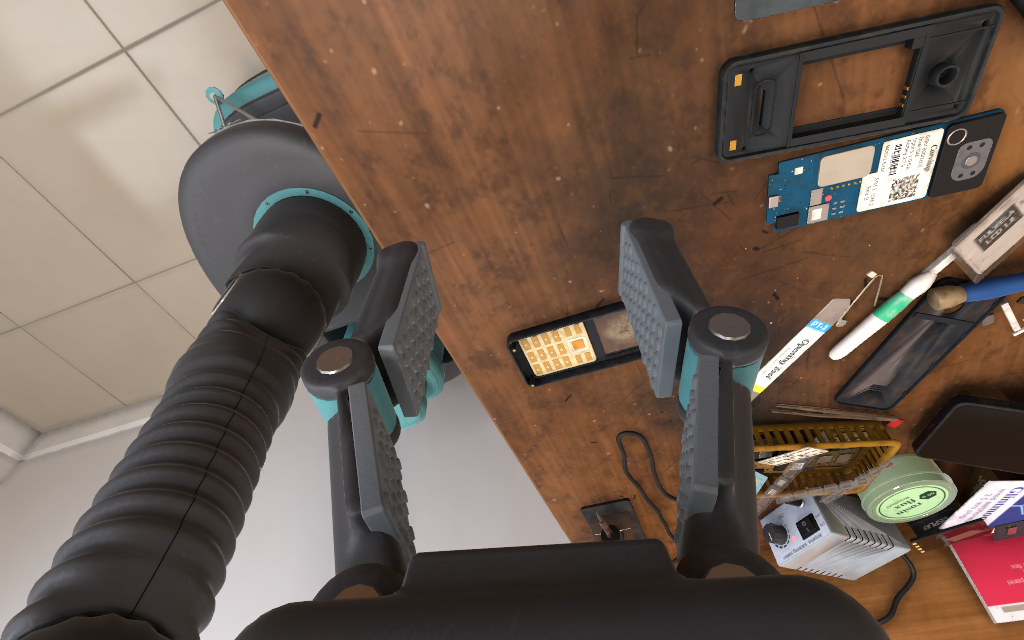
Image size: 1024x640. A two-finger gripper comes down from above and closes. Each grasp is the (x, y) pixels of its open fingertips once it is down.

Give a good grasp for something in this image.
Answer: [[868, 297], [902, 313]]

